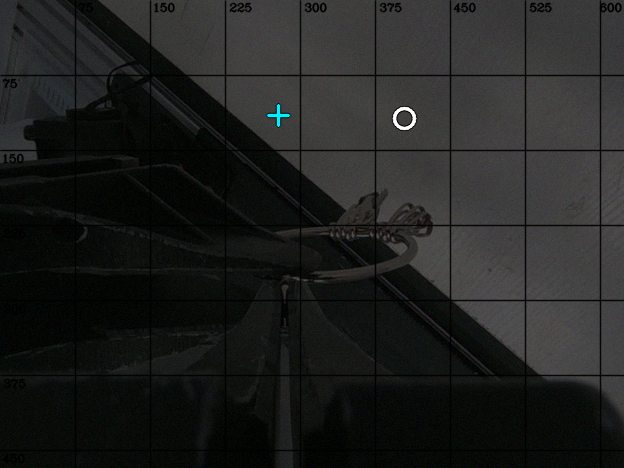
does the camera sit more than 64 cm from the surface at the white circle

no

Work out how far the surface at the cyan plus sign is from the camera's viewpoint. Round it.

43 cm

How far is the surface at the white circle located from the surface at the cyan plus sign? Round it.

12 cm

